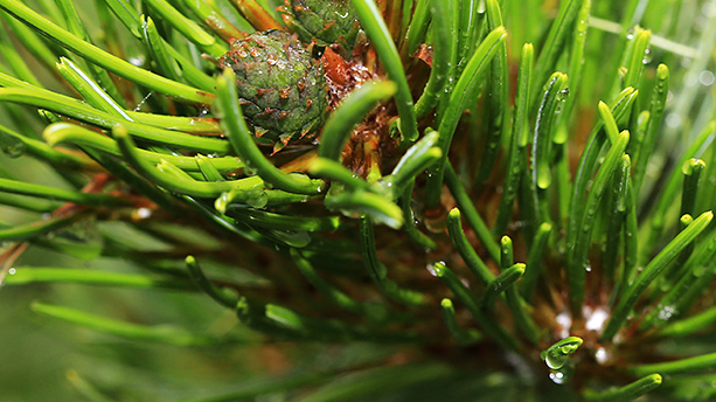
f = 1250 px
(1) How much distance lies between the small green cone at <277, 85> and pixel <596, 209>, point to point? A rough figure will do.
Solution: About 2 inches.
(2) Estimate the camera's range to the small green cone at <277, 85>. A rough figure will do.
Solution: About 7 inches.
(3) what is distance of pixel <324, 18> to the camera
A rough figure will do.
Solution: About 7 inches.
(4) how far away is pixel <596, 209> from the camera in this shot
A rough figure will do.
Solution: About 8 inches.
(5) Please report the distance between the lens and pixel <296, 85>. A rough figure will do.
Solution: About 7 inches.
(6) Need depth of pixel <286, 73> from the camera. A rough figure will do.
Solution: About 7 inches.
